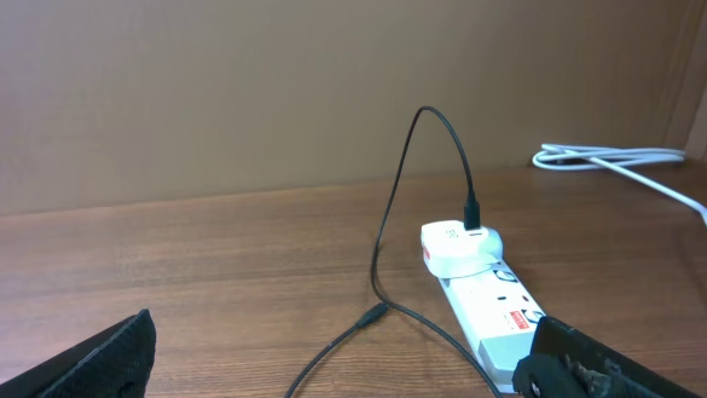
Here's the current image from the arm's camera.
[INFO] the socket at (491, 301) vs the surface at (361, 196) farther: the surface at (361, 196)
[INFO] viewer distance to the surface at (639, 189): 0.536 m
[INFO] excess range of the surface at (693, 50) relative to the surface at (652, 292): 0.216 m
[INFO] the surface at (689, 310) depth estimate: 0.339 m
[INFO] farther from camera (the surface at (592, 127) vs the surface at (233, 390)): the surface at (592, 127)
